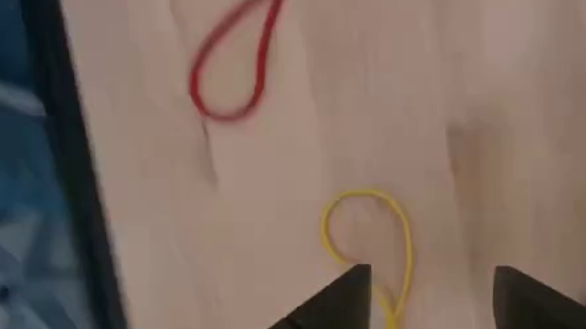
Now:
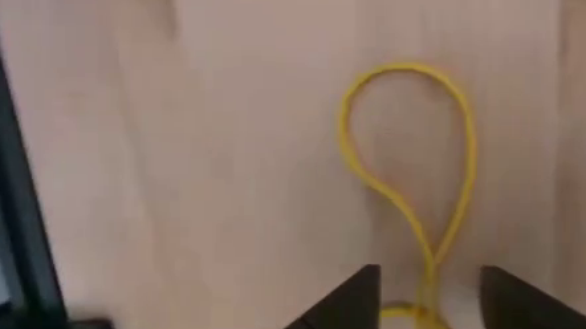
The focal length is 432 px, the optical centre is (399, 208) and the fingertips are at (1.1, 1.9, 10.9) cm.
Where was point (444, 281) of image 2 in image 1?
out of view
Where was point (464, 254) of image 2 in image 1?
[413, 309]
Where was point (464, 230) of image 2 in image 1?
[411, 293]
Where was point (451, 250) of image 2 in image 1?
[404, 307]
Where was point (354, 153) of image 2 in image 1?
[331, 245]
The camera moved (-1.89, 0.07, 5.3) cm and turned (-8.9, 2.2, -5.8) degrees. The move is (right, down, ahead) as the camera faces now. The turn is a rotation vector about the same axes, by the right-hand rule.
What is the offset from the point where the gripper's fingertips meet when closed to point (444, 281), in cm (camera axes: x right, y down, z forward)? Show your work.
In image 1: out of view, so can't triangulate
Estimated depth ~ 10.8 cm
Right of the camera = (x - centre x) * depth / focal length = (444 - 399) * 10.8 / 432 = 1.1 cm
Down from the camera = (y - centre y) * depth / focal length = (281 - 208) * 10.8 / 432 = 1.8 cm
Offset = (right, down, depth) - fingertips = (1.1, 1.8, 10.8) - (1.1, 1.9, 10.9) = (0.0, -0.1, -0.1) cm
Between the fingers? yes
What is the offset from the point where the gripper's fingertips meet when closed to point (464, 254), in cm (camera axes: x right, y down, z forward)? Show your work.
In image 1: (413, 309)
Lens distortion: small
With the camera's turn undone = (413, 309) rotated by (8.9, -2.2, 5.8) degrees = (390, 240)
Shift in x = 390 - 464 = -74 px
Pixels from centre = 390 - 399 = -9 px
Depth = (focal length * move right - pixels from centre * move ahead) / shift = (432 * (-1.89) - (-9) * 5.3) / (-74) = (-816.48 - (-47.7)) / (-74) = -768.78 / (-74) = 10.4 cm
Right of the camera = (x - centre x) * depth / focal length = (464 - 399) * 10.4 / 432 = 1.6 cm
Down from the camera = (y - centre y) * depth / focal length = (254 - 208) * 10.4 / 432 = 1.1 cm
Offset = (right, down, depth) - fingertips = (1.6, 1.1, 10.4) - (1.1, 1.9, 10.9) = (0.5, -0.8, -0.5) cm
Between the fingers? yes
